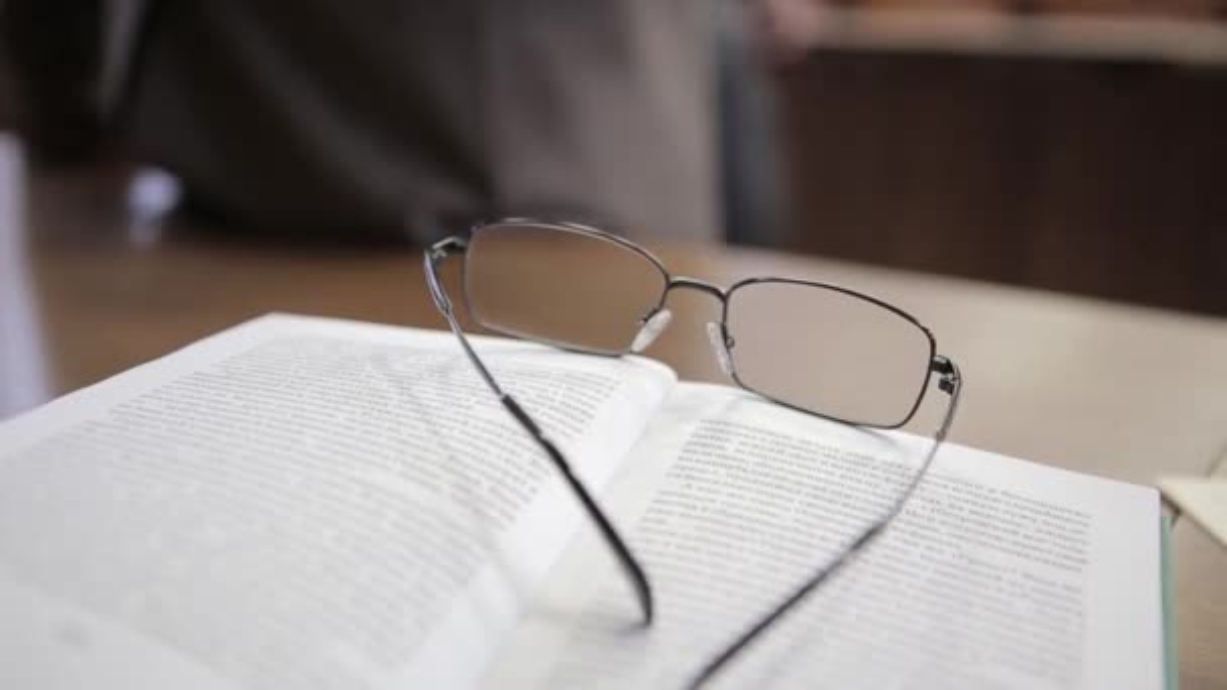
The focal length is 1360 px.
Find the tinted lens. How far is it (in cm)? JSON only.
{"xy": [560, 285], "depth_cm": 37.6}
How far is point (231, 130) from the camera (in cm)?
39.1
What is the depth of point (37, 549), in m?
0.217
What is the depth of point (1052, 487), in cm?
24.3
